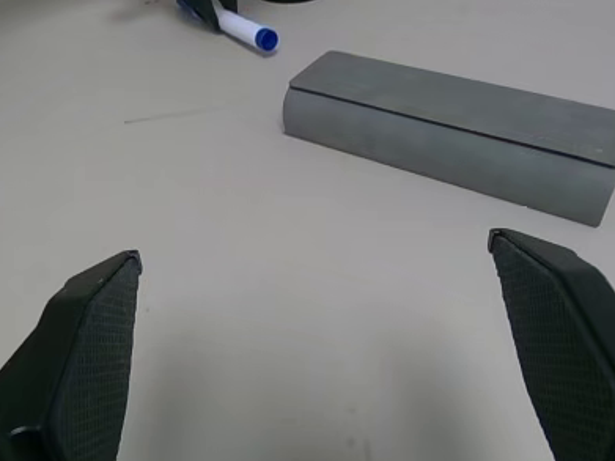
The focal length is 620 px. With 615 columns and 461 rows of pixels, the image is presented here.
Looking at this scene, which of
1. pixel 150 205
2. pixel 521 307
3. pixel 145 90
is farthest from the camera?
pixel 145 90

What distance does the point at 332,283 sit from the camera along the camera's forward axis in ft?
0.80

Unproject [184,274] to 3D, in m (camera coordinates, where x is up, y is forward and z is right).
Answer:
(-0.018, 0.248, -0.049)

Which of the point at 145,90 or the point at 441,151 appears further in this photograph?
the point at 145,90

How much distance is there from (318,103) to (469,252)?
0.358 feet

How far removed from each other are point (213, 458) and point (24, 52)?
349 millimetres

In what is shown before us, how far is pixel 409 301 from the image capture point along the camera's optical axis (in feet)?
0.78

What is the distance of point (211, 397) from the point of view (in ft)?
0.67

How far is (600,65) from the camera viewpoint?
0.38 m

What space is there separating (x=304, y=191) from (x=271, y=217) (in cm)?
2.4

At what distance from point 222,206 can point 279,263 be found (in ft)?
0.15

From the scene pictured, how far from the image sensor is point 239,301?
9.33 inches

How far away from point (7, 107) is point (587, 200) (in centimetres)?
31.7

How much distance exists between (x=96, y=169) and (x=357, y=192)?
5.18 inches

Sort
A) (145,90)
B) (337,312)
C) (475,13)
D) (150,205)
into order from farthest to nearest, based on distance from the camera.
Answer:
1. (475,13)
2. (145,90)
3. (150,205)
4. (337,312)

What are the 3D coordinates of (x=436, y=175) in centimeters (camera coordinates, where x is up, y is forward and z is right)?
(2.6, 29.5, 6.0)

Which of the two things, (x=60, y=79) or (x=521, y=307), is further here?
(x=60, y=79)

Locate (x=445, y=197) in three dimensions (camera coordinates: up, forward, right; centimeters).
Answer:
(1.5, 28.6, 6.3)

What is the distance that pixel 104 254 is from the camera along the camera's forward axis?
10.16 inches

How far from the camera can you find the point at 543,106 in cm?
28.9

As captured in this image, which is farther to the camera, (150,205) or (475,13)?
(475,13)

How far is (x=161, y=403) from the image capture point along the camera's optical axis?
201mm

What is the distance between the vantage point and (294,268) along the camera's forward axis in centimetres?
25.1
